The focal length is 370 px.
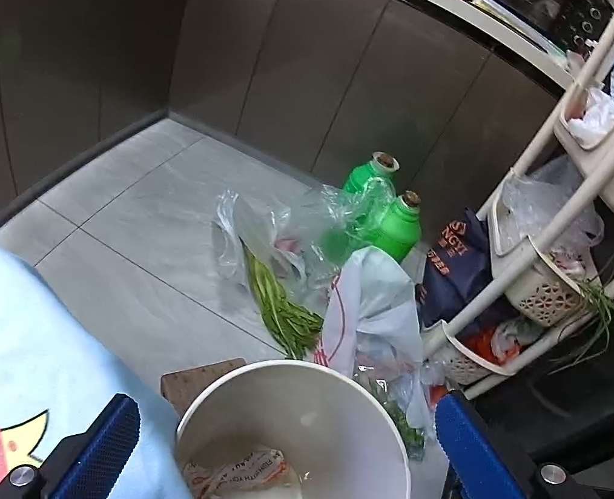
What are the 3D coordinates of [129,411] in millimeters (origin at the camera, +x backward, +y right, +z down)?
(-95, -54, 48)

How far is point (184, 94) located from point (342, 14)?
655 millimetres

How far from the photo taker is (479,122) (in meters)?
0.94

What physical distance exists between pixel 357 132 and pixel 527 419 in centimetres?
92.2

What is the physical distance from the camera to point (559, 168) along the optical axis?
0.70 m

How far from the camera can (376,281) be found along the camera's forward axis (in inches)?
30.40

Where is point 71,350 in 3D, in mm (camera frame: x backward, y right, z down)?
(-155, -118, 48)

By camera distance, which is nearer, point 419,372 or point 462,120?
point 419,372

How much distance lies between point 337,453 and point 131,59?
1172 mm

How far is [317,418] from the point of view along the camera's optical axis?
34.9cm

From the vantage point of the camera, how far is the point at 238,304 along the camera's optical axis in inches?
35.09

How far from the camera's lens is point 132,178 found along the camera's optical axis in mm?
1059

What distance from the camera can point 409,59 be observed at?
0.91m

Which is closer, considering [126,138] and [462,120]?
[462,120]

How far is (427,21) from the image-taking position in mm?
824

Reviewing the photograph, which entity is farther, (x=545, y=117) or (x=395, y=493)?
(x=545, y=117)

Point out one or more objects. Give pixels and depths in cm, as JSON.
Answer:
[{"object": "navy bag", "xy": [457, 265], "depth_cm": 81.3}, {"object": "white paper bucket", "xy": [348, 404], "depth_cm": 31.5}]

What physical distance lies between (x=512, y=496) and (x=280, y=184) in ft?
4.11
